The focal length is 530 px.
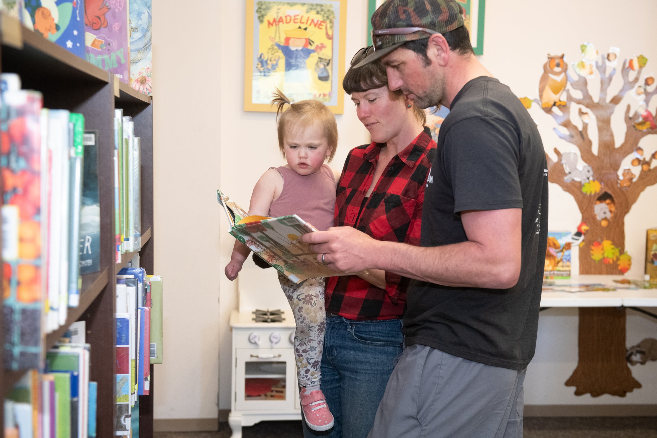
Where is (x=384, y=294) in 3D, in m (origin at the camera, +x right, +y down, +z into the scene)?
(0.17, 0.23, 1.58)

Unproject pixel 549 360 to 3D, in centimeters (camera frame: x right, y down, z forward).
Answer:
(142, 91, 341)

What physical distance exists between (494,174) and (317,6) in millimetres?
2339

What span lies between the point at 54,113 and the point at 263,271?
242cm

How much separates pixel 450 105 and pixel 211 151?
1938mm

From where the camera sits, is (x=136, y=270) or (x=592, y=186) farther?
(x=592, y=186)

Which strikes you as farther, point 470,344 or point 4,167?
point 470,344

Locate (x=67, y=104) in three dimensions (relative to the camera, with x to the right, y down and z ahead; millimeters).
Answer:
(-526, -231, 1068)

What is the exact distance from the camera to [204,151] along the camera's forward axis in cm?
297

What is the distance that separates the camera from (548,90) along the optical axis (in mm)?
3277

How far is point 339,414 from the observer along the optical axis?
1687 mm

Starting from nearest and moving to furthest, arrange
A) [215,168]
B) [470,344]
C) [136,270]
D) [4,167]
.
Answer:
1. [4,167]
2. [470,344]
3. [136,270]
4. [215,168]

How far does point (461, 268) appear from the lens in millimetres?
1110

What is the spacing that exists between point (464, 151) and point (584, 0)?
2.82 meters

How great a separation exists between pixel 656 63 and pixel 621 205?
2.97ft

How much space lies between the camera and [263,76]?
307 centimetres

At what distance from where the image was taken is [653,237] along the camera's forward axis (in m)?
3.30

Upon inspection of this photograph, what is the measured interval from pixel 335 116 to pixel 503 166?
86.1 inches

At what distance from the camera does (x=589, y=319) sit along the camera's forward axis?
3381 millimetres

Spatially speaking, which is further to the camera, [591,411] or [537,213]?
[591,411]

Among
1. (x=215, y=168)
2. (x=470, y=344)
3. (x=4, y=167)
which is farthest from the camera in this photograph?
(x=215, y=168)

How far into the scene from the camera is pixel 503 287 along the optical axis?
1.12 metres

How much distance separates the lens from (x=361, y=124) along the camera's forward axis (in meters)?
3.16
